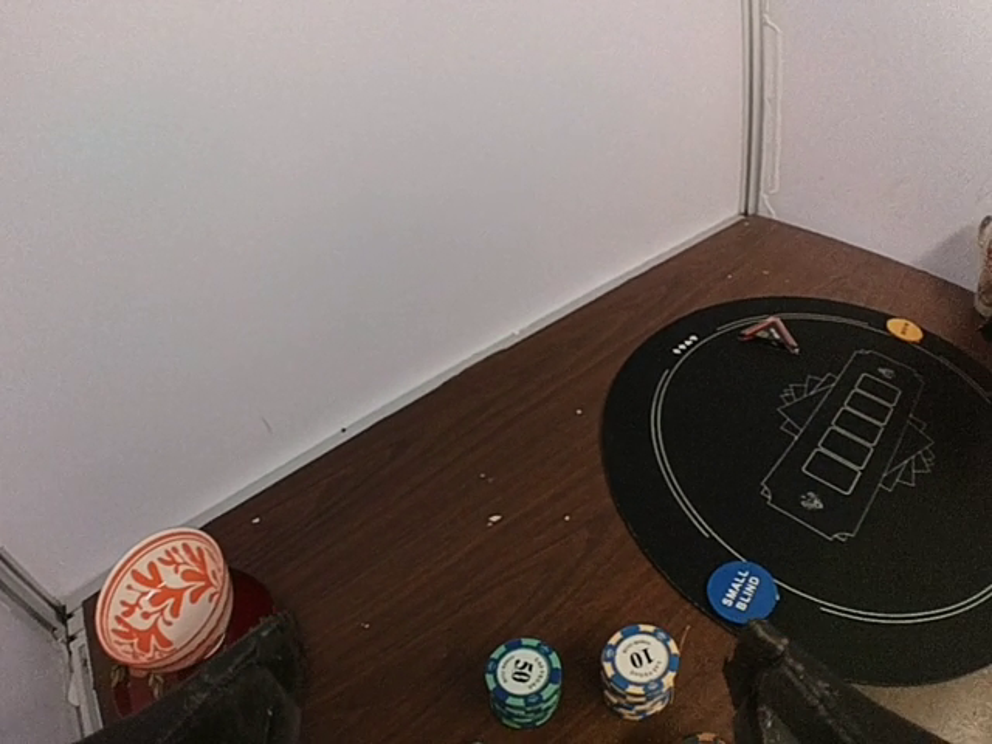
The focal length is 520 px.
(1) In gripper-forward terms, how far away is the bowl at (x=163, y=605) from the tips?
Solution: 15.2 centimeters
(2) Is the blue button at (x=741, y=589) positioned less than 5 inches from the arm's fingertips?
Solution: no
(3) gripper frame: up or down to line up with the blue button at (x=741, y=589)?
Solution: down
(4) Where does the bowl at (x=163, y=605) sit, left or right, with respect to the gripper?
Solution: left
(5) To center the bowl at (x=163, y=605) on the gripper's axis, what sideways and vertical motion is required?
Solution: left by 26.6 centimeters / down by 19.3 centimeters
